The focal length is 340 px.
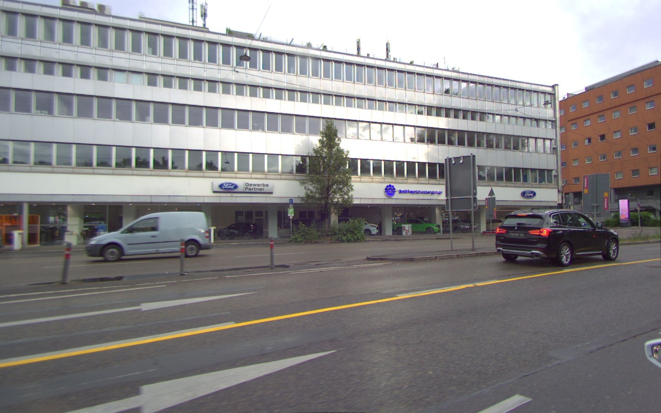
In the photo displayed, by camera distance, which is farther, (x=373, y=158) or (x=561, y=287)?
(x=373, y=158)

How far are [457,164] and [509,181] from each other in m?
28.0

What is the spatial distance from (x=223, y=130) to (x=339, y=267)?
22.1 metres

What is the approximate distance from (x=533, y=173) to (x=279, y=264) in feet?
127

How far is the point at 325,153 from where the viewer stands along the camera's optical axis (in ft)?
87.7

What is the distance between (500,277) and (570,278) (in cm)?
152

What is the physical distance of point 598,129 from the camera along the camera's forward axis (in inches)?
2785

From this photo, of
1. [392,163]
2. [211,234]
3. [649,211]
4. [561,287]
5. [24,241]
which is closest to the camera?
[561,287]

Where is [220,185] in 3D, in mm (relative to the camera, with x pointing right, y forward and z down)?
(-9140, 27419, -1839)

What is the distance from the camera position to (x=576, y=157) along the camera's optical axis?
247 feet

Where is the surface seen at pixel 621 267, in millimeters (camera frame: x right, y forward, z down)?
(7694, 9048, 1492)

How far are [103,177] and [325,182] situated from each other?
53.8 feet

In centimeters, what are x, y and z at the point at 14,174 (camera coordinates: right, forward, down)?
(-2193, 2332, -227)

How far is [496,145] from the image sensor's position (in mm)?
38220

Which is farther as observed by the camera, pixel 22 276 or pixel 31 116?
pixel 31 116

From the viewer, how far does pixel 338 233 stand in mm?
27254

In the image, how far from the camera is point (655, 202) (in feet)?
195

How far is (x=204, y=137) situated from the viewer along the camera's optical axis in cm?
2749

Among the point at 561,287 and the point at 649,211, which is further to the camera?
the point at 649,211

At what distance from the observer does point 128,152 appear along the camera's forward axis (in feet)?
91.2

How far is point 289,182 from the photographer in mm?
29591

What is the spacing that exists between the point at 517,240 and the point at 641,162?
7576 cm

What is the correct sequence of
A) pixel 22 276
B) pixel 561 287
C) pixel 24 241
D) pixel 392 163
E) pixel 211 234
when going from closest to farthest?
pixel 561 287 < pixel 22 276 < pixel 211 234 < pixel 24 241 < pixel 392 163
